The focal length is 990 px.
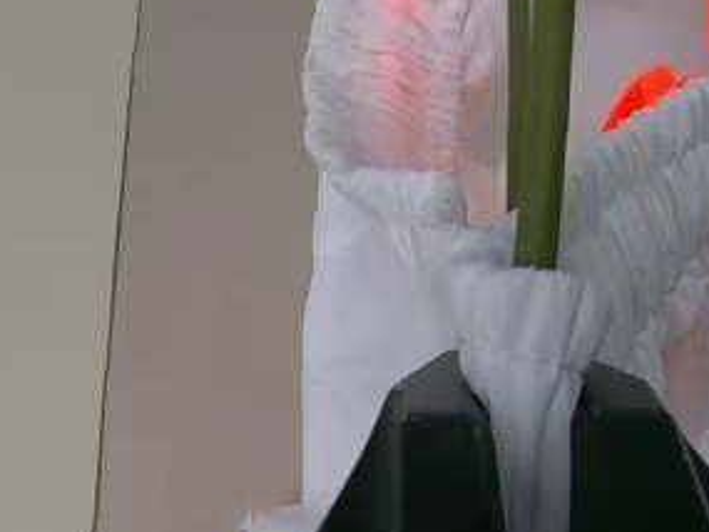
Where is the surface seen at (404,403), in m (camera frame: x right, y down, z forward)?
(0.004, 0.011, 0.075)

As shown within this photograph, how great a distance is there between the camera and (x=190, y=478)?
28.3 centimetres

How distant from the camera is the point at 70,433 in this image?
324 millimetres

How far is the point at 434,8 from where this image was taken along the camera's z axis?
0.465 feet

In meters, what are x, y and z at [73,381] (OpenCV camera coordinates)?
(-0.095, 0.040, 0.334)

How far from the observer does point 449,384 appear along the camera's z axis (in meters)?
0.078

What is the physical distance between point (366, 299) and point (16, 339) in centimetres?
25.3

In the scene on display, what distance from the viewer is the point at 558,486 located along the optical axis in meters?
0.074

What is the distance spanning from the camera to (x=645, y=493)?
2.59 inches

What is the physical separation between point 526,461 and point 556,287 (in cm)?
1.5

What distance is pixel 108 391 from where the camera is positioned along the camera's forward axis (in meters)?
0.308

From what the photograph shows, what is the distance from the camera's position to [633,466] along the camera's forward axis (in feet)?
0.221

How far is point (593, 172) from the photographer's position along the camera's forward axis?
0.326 feet

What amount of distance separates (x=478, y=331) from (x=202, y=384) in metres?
0.228

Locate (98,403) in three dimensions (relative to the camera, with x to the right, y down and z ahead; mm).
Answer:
(-84, 46, 325)

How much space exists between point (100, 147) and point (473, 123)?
26.4cm
